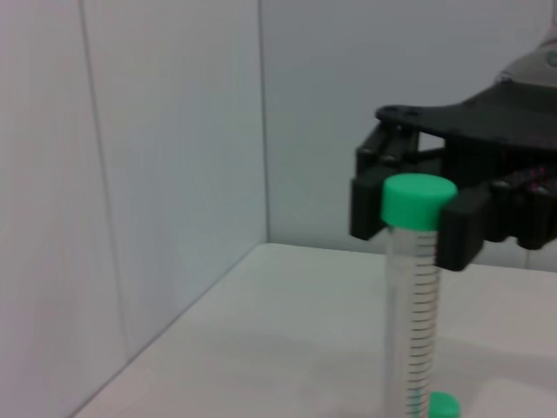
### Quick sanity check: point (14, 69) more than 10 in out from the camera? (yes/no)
yes

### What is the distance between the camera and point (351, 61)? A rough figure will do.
approx. 74 cm

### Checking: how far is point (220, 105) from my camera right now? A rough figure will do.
approx. 69 cm

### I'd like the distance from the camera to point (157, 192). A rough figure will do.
approx. 56 cm

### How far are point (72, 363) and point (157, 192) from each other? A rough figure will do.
approx. 19 cm

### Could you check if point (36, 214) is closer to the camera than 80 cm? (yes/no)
yes

